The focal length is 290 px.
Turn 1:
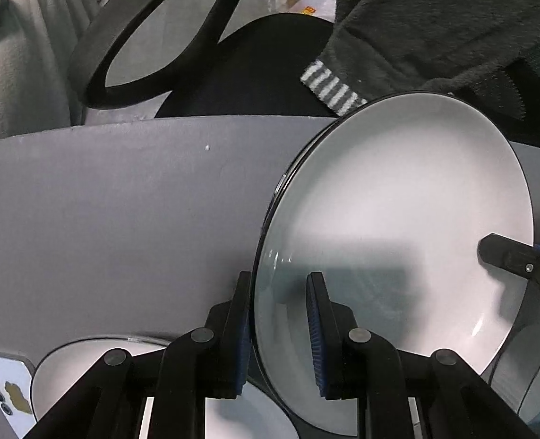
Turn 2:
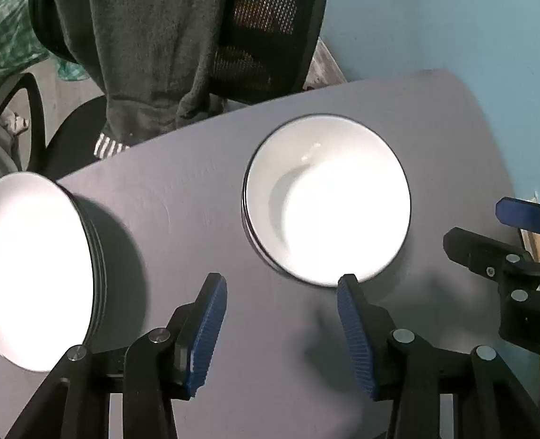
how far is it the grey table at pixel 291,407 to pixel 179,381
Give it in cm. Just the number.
21.3
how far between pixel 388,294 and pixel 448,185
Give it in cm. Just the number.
14.4
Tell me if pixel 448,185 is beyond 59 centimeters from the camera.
no
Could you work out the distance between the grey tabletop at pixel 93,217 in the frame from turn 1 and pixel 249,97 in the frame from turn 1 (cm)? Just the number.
26.4
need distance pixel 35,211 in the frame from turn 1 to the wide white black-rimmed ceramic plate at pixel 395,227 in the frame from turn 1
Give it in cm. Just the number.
19.9
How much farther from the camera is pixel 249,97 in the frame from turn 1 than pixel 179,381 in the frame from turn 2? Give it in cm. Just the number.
27.3
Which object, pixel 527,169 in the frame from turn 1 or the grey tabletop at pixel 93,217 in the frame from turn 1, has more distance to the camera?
pixel 527,169 in the frame from turn 1
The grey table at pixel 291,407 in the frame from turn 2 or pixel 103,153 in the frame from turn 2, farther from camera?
pixel 103,153 in the frame from turn 2
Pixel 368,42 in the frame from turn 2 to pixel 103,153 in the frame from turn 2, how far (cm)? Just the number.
52.0
